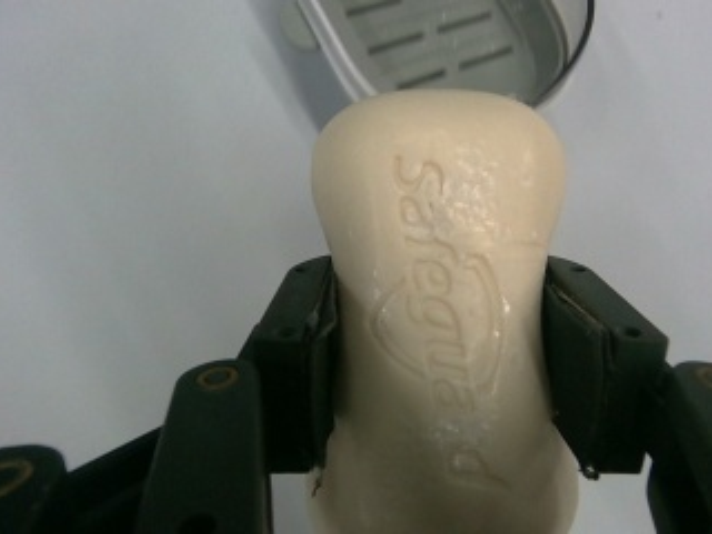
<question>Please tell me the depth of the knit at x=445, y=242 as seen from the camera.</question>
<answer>I can't find the knit in this picture.</answer>
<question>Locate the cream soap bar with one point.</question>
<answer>x=441, y=301</answer>
